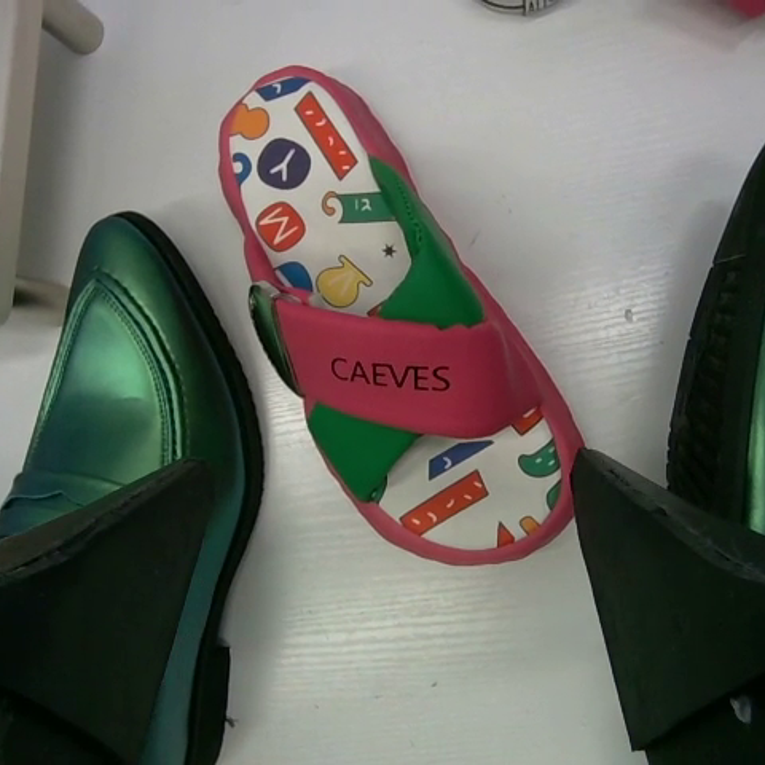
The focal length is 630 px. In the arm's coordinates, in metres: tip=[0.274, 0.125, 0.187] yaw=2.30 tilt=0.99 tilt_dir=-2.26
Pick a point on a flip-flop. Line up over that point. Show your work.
Flip-flop: at (442, 426)
Spot straight below the gripper: (467, 459)
Gap right in the picture ≈ -0.002 m
Gap up in the picture ≈ 0.014 m
Picture right, in the arm's axes = (cos(yaw), sin(yaw)) = (cos(2.30), sin(2.30)) = (-0.666, 0.746)
Picture up, in the arm's axes = (-sin(yaw), cos(yaw)) = (-0.746, -0.666)
Move = gap right × picture right + gap up × picture up = -0.002 × (-0.666, 0.746) + 0.014 × (-0.746, -0.666) = (-0.009, -0.011) m
New position = tip + move = (0.274, 0.125) + (-0.009, -0.011) = (0.265, 0.114) m
Length of the move = √((-0.009)² + (-0.011)²) = 0.014 m
Lined up already (within 0.02 m)? 0.014 < 0.02, so yes
